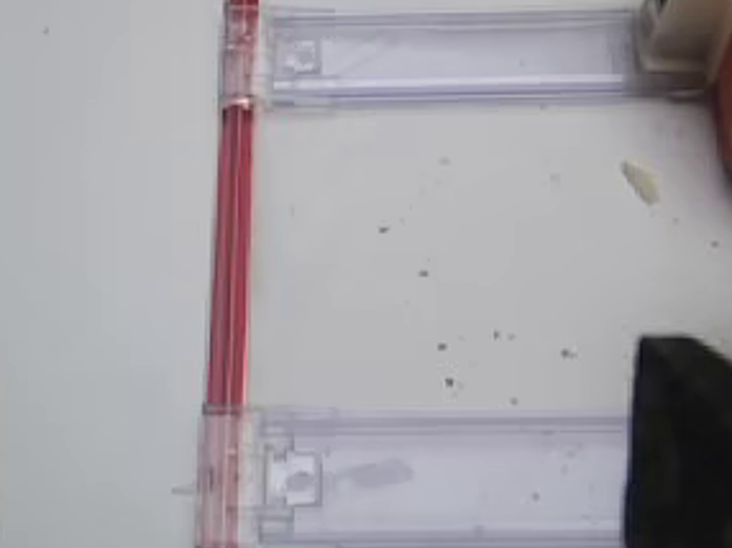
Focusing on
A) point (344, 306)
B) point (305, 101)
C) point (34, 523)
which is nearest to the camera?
point (34, 523)

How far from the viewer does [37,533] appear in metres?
0.33

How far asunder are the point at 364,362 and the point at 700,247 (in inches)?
4.07

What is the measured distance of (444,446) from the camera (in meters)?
0.34

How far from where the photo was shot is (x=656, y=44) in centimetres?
38.2

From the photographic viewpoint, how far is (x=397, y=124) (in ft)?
1.28

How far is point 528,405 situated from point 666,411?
239mm

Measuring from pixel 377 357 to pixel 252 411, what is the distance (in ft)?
0.12

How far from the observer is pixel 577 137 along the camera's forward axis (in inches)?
15.25

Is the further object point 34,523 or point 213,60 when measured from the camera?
point 213,60

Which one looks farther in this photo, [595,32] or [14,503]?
[595,32]

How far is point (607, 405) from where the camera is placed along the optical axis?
34.8cm

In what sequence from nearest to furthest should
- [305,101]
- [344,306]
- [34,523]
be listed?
[34,523], [344,306], [305,101]

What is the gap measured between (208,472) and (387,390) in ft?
0.17

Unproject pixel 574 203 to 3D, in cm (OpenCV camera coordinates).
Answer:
(6.2, -2.1, 37.7)

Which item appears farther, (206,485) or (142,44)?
(142,44)

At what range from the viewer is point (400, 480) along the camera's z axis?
0.34m

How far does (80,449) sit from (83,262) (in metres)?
0.06

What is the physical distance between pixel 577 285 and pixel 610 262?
0.50 inches

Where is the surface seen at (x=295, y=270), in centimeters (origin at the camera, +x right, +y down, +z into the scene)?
(-2.1, -0.1, 36.6)

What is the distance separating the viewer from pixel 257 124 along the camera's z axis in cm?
38.9

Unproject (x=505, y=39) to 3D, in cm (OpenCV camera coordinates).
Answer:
(4.5, -7.6, 40.5)

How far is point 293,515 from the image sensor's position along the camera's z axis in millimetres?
334
